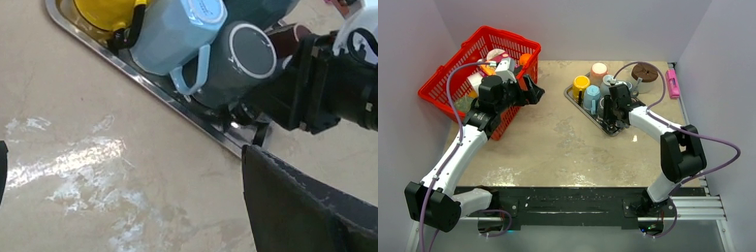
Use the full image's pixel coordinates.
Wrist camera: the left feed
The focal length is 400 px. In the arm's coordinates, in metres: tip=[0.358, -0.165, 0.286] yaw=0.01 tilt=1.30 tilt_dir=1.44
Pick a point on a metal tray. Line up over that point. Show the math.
Metal tray: at (85, 36)
Going straight down, the gripper lands at: (5, 221)
Gap right in the picture ≈ 0.061 m
Gap up in the picture ≈ 0.204 m
Picture right, in the arm's axes = (cos(yaw), sin(yaw)) = (cos(0.01), sin(0.01)) = (1.000, 0.010)
Picture up, in the arm's axes = (-sin(yaw), cos(yaw)) = (-0.010, 1.000)
Move = gap right × picture right + gap up × picture up = 0.061 × (1.000, 0.010) + 0.204 × (-0.010, 1.000) = (0.059, 0.205) m
New position = tip + move = (0.358, -0.165) + (0.059, 0.205) = (0.417, 0.040) m
Distance to move = √(0.059² + 0.205²) = 0.213 m
Lined up before the move (within 0.02 m)? 0.213 ≥ 0.02, so no
